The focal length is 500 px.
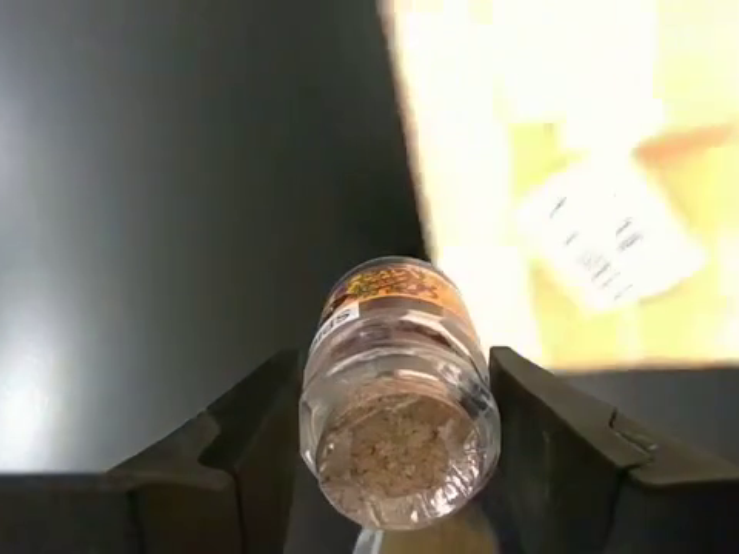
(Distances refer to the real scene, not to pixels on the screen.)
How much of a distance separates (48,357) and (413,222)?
0.19m

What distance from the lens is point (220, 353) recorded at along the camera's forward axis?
21.2 cm

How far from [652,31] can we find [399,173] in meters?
0.08

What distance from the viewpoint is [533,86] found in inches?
6.02

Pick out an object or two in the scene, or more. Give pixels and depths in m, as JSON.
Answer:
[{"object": "small spice jar", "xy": [394, 391], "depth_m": 0.087}]

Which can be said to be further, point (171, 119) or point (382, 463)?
point (171, 119)

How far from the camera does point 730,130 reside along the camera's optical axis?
0.14 metres

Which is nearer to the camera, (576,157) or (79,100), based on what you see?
(576,157)

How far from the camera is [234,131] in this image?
0.612 feet

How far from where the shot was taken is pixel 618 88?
145 mm

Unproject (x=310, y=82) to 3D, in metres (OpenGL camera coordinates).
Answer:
(-0.021, 0.069, -0.177)

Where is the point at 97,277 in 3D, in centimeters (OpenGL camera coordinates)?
(-12.0, 0.0, -21.5)

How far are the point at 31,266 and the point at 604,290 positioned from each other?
23.8 cm

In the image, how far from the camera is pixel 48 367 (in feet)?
0.77

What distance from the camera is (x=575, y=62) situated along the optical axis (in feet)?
0.48

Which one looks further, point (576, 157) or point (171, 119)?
point (171, 119)

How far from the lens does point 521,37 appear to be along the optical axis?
0.15 metres

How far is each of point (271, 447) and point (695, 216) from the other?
0.470ft
